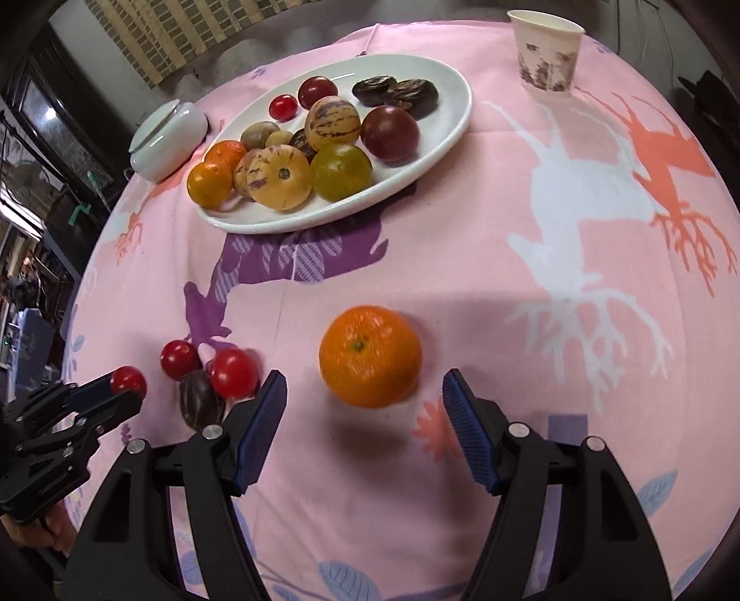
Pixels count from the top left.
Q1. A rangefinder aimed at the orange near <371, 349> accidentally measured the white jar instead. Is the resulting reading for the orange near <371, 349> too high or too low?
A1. Too high.

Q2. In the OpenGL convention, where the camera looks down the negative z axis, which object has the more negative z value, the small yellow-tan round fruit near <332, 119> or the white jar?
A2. The white jar.

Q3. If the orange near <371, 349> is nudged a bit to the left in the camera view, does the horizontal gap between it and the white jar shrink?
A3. Yes.

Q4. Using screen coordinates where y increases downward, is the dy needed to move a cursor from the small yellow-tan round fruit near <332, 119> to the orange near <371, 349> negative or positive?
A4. Positive.

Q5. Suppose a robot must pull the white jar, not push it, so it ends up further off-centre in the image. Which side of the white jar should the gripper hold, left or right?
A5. Left.

